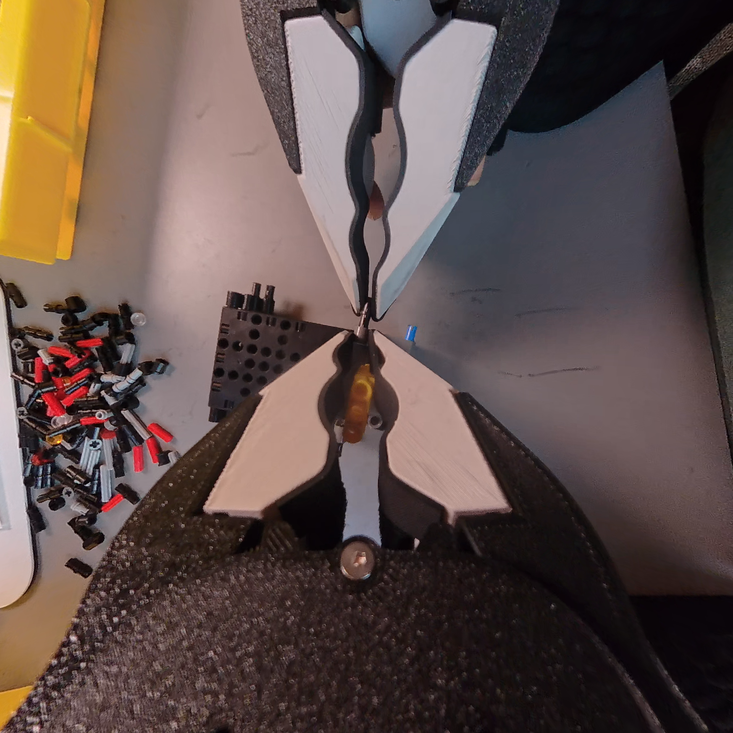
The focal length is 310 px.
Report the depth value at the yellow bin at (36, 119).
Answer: 14.6 cm
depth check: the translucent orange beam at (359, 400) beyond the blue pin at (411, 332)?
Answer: no
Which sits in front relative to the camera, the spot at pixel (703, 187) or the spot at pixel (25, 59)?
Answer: the spot at pixel (25, 59)
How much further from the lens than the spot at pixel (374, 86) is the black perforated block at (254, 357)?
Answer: 5.9 cm
